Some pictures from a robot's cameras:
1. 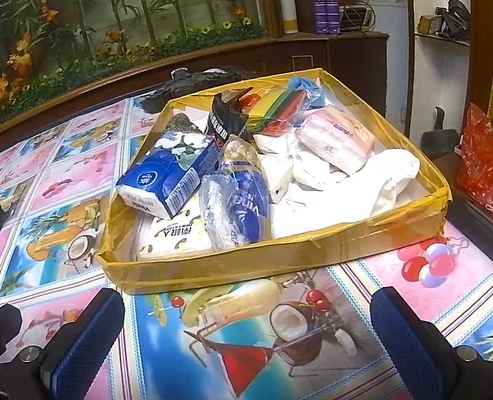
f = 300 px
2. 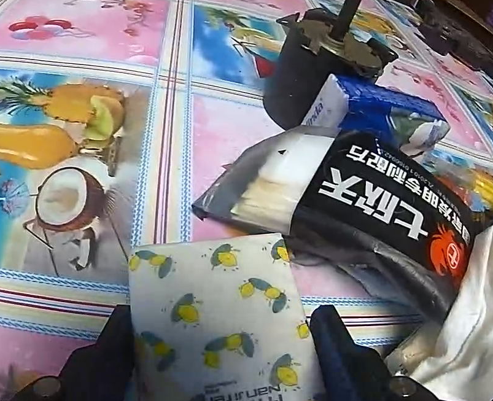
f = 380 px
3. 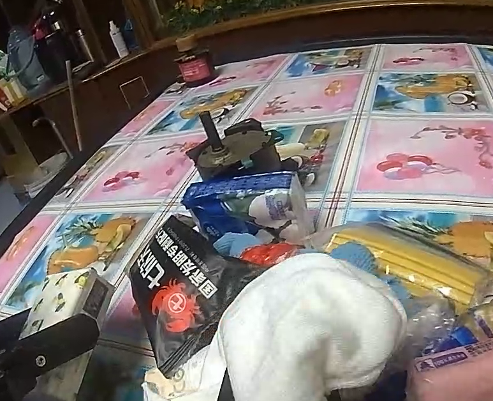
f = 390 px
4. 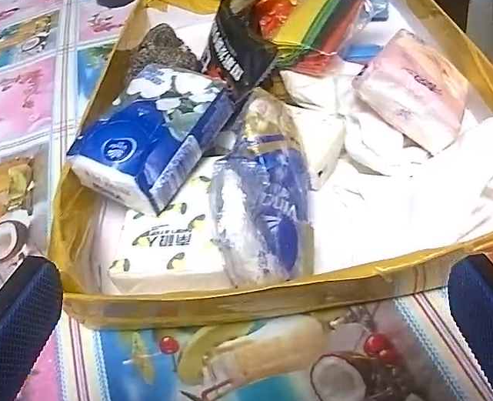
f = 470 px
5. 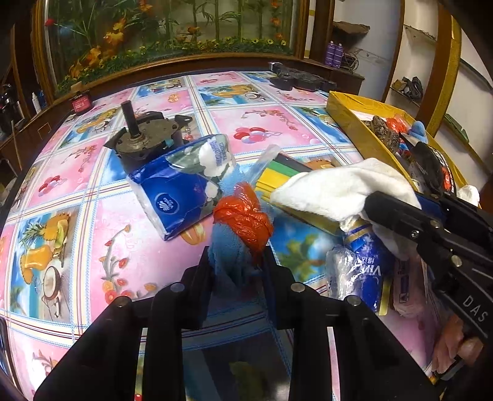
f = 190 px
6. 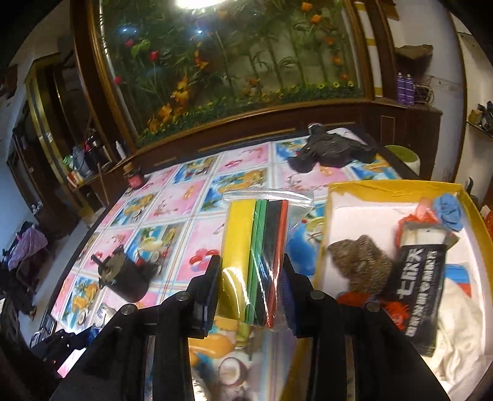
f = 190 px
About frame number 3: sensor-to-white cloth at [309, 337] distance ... 0.094 m
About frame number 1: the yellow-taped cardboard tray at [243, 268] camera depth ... 0.170 m
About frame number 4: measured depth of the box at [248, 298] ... 0.172 m
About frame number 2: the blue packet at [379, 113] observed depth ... 0.171 m
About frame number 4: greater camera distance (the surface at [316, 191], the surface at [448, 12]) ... The surface at [448, 12]
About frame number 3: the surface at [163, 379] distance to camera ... 0.169 m
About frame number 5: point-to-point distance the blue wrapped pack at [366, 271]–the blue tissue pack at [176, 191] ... 0.136 m
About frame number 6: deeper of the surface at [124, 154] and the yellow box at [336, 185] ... The surface at [124, 154]
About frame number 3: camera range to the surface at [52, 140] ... 1.751 m
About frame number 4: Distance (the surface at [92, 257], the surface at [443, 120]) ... 0.180 m
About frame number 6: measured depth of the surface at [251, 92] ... 1.056 m
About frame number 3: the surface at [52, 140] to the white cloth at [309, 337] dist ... 1.949 m
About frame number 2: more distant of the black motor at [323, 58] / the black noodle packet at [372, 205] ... The black motor
